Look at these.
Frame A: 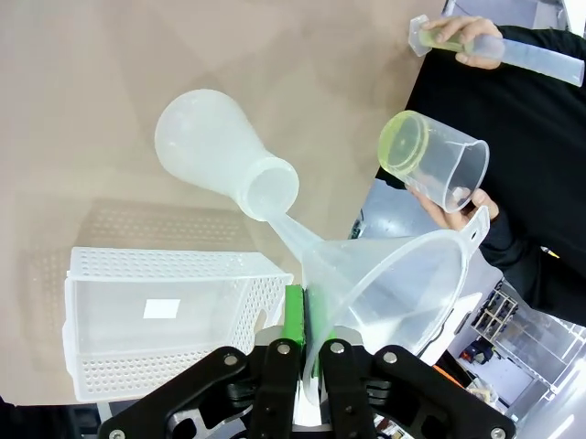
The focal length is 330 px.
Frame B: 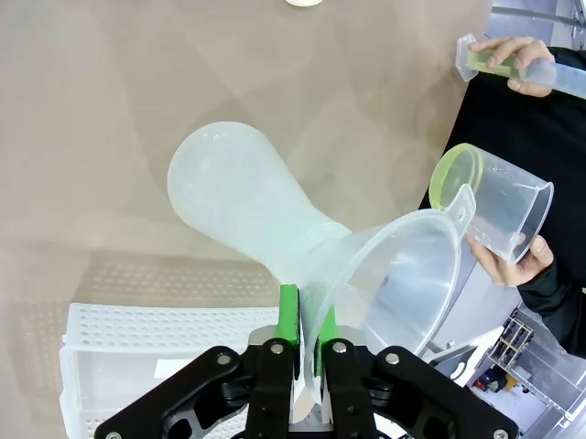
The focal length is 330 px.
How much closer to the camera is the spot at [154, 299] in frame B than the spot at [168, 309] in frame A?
12.8 centimeters.
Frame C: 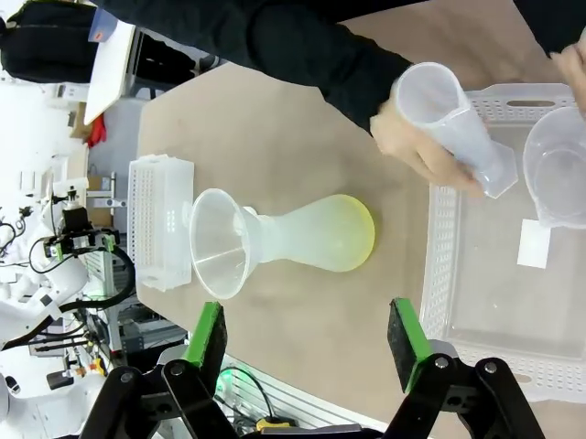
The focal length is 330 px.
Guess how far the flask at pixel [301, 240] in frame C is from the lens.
Around 33.8 centimeters.
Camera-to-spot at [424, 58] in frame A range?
Around 48.6 centimeters.
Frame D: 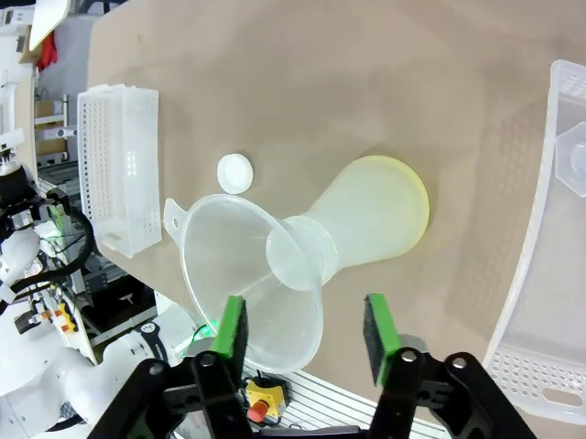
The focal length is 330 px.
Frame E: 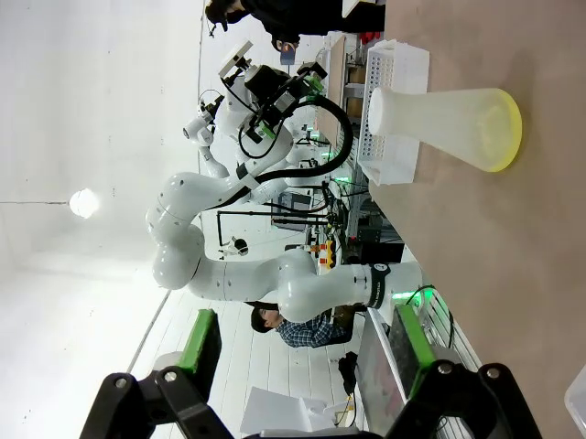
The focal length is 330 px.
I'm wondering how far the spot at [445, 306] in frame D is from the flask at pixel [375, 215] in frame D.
Around 16.2 centimeters.
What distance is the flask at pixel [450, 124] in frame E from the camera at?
Around 32.7 centimeters.
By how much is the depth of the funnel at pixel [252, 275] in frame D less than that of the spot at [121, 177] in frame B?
3.7 centimeters.
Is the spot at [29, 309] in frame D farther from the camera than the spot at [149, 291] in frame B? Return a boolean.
True
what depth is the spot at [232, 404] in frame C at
Around 83.9 centimeters.
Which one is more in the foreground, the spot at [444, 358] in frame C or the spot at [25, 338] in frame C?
The spot at [444, 358] in frame C.
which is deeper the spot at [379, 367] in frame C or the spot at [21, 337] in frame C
The spot at [21, 337] in frame C.
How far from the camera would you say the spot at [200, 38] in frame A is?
Around 29.9 centimeters.
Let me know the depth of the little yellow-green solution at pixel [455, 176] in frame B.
Around 31.9 centimeters.
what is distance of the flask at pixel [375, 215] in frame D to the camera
Around 24.0 centimeters.
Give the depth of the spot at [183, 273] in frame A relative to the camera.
Around 36.0 centimeters.
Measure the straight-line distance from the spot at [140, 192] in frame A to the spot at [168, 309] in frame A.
Around 18.8 centimeters.
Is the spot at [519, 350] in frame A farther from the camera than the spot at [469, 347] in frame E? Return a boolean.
True
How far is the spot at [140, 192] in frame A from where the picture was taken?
Around 34.4 centimeters.
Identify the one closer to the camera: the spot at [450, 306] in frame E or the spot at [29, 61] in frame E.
The spot at [450, 306] in frame E.
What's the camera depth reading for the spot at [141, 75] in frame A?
Around 28.5 centimeters.
